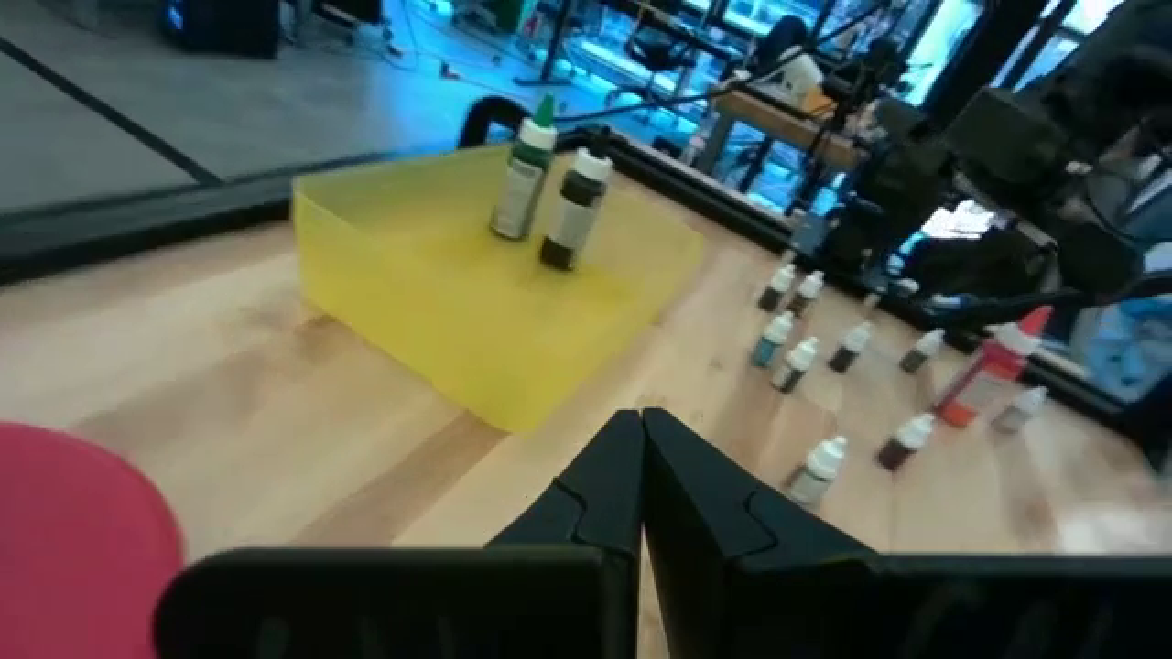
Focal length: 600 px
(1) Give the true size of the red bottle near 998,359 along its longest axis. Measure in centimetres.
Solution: Physically, the red bottle near 998,359 is about 12.2 centimetres in length.
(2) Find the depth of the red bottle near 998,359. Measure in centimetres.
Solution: In camera coordinates, the red bottle near 998,359 has a depth of 48.7 centimetres.
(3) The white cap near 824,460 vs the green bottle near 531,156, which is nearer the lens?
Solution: Looking at the white cap near 824,460 and the green bottle near 531,156, what sits nearer the lens is the white cap.
